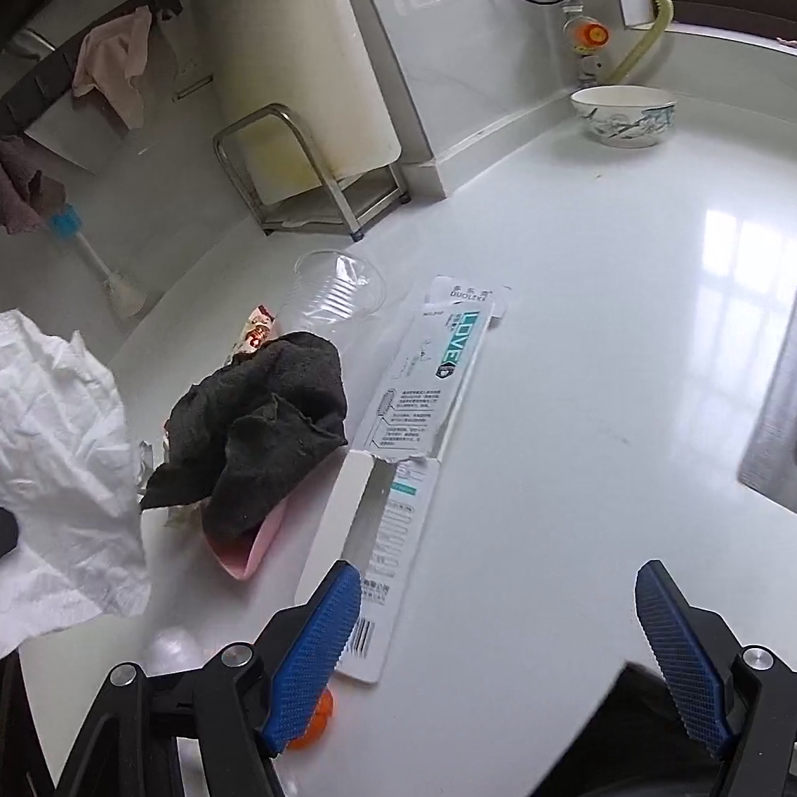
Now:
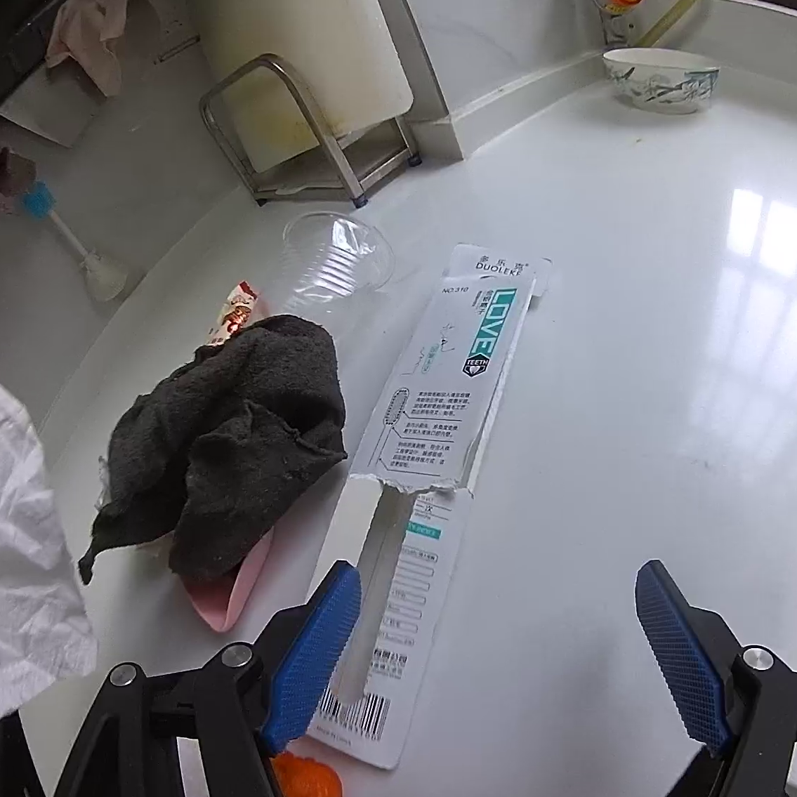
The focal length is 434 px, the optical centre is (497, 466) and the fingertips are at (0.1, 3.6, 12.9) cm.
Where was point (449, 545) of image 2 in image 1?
[423, 499]
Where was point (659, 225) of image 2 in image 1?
[607, 253]
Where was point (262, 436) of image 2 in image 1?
[284, 421]
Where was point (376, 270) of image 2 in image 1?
[370, 298]
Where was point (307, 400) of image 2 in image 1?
[319, 396]
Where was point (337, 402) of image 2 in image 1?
[341, 399]
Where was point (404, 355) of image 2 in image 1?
[392, 364]
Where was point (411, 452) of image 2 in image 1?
[396, 434]
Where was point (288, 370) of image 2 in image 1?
[305, 372]
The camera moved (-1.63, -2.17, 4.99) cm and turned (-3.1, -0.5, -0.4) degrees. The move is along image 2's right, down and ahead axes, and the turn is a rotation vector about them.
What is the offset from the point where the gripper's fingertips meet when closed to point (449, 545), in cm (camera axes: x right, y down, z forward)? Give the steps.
Match in image 1: (423, 499)
Lens distortion: small
Corrected for the turn = (423, 499) rotated by (3.1, 0.5, 0.4) degrees = (427, 475)
Shift in y = 475 - 545 = -70 px
Pixels from centre = 475 - 466 = 9 px
Depth = (focal length * move down - pixels from centre * move ahead) / shift = (434 * (-2.17) - 9 * 4.99) / (-70) = (-941.78 - 44.91) / (-70) = -986.69 / (-70) = 14.1 cm
Right of the camera = (x - centre x) * depth / focal length = (449 - 497) * 14.1 / 434 = -1.6 cm
Down from the camera = (y - centre y) * depth / focal length = (545 - 466) * 14.1 / 434 = 2.6 cm
From the fingertips = (right, down, depth) - fingertips = (-1.6, 2.6, 14.1) - (0.1, 3.6, 12.9) = (-1.7, -1.0, 1.2) cm
Is that point where the fingertips would close? maybe
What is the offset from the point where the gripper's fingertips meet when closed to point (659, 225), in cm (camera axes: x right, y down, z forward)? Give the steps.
Match in image 1: (607, 253)
Lens distortion: too large to triangulate
Estimated depth ≈ 21.5 cm
Right of the camera ≈ 9.6 cm
Down from the camera ≈ -14.2 cm
From the fingertips = (right, down, depth) - fingertips = (9.6, -14.2, 21.5) - (0.1, 3.6, 12.9) = (9.5, -17.8, 8.6) cm
Is that point where the fingertips would close? no
